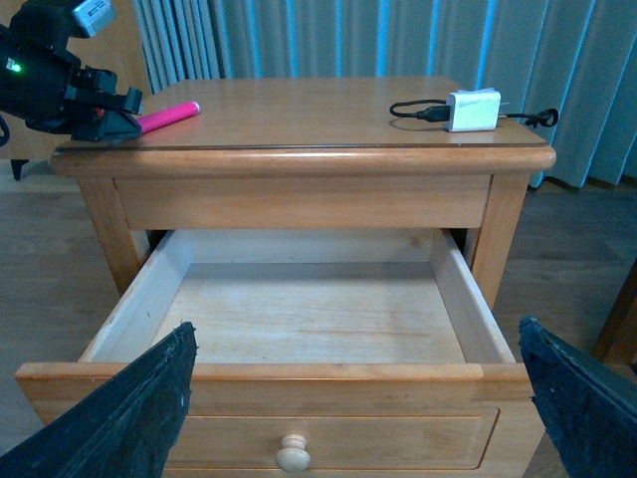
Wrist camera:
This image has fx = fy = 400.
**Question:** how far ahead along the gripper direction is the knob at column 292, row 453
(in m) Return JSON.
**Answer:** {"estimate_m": 0.092}

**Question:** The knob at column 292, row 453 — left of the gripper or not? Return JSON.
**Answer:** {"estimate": true}

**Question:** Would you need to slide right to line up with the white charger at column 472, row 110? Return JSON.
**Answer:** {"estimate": true}

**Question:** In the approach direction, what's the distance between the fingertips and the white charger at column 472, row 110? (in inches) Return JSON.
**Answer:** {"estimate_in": 12.9}

